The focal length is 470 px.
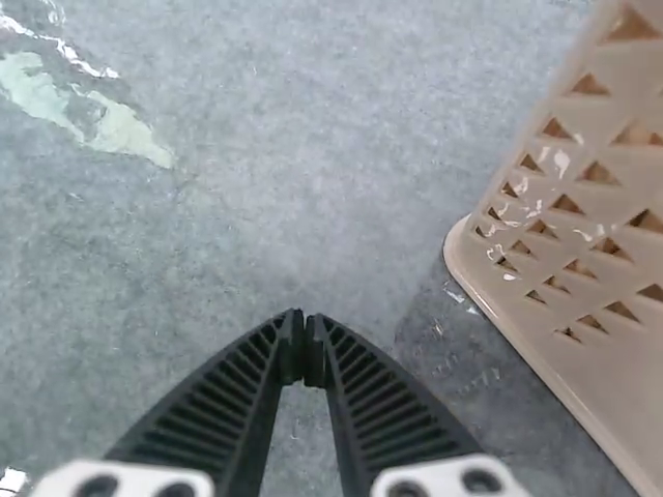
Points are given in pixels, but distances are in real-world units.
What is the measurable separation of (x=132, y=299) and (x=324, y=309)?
0.08 meters

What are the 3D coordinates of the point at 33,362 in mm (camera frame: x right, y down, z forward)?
(-125, 46, 190)

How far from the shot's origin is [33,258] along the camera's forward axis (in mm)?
207

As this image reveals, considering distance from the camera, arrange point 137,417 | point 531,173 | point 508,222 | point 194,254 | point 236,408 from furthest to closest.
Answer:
point 194,254 → point 137,417 → point 508,222 → point 531,173 → point 236,408

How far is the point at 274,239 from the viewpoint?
0.705 ft

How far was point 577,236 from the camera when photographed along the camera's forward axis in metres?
0.13

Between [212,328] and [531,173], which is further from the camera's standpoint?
[212,328]

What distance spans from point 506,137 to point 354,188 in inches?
3.34

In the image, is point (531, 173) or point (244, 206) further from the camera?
point (244, 206)

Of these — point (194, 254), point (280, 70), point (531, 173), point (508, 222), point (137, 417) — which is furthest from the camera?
point (280, 70)

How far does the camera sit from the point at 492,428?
18.7 centimetres

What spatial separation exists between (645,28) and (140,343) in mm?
194

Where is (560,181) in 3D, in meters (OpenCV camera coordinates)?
(0.058, -0.018, 0.124)

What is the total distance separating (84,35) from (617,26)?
0.881 ft

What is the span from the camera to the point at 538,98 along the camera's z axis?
252mm

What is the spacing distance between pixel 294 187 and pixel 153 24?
0.435 feet

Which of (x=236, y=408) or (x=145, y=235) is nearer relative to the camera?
(x=236, y=408)

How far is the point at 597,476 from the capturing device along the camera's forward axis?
18.1 cm

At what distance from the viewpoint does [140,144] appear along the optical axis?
0.762 feet

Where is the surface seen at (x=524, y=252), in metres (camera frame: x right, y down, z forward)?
(0.060, 0.001, 0.153)

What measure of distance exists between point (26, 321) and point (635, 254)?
0.727 ft

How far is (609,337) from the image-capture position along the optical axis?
0.14m

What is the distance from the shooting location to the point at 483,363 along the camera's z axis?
197 millimetres
